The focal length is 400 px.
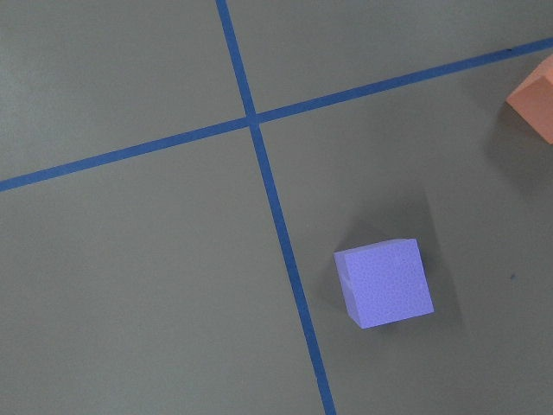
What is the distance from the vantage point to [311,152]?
396mm

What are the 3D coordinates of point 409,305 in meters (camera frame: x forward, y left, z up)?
(0.322, -0.106, -0.077)

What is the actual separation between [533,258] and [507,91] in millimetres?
169

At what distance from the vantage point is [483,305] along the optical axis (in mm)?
388

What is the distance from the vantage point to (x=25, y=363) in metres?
0.38

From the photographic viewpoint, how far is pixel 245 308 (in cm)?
38.7

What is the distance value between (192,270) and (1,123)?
24.0 centimetres

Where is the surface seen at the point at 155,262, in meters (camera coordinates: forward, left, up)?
(0.389, 0.118, -0.052)

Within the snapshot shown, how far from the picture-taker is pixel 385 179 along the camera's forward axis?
39.5 cm

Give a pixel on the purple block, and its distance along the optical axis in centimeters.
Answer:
[383,281], 32.4 centimeters

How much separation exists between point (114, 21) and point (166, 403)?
14.93 inches

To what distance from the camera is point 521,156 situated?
1.305ft

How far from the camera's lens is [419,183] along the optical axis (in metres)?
0.40

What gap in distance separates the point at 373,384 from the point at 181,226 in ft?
0.79

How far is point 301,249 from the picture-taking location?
391 mm
